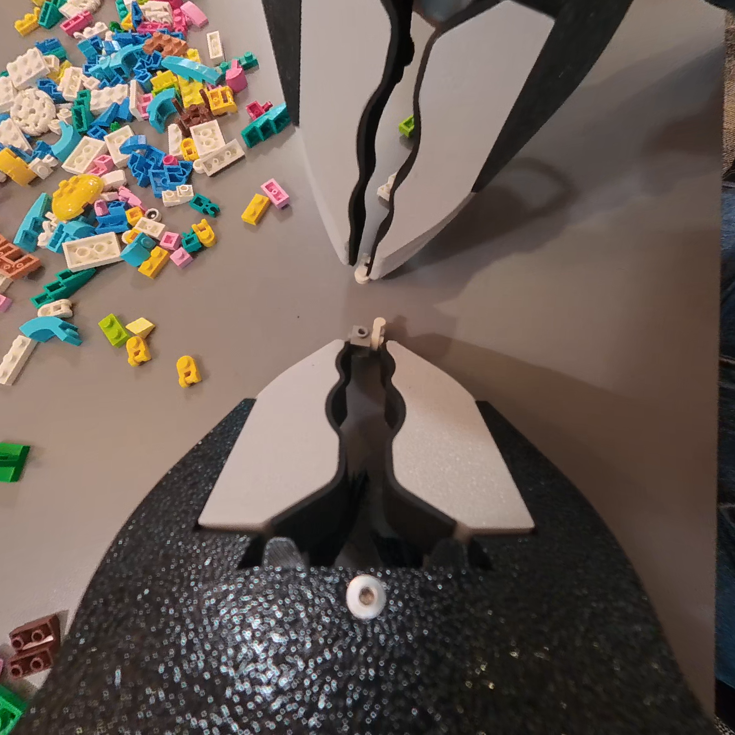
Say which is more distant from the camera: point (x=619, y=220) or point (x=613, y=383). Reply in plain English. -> My answer is point (x=619, y=220).
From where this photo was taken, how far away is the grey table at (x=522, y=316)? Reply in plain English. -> I'd estimate 5.8 inches.
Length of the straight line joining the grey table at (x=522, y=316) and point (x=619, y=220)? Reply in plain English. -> Around 2.7 inches, point to point.
